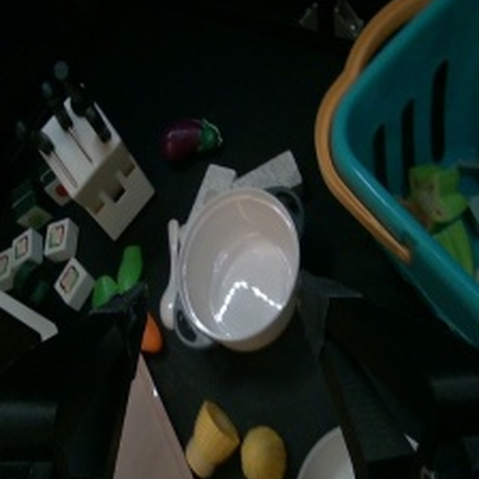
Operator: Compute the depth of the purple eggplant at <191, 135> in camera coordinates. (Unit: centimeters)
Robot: Roughly 42.9 cm from the viewpoint.
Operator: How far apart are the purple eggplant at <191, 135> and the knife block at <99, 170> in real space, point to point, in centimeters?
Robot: That's roughly 12.7 cm.
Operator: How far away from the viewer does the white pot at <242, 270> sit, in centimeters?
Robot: I'd say 36.5 cm.
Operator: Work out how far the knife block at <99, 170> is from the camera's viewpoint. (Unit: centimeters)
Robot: Approximately 36.0 cm.
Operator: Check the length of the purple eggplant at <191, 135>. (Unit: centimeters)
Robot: Estimated 7.3 cm.
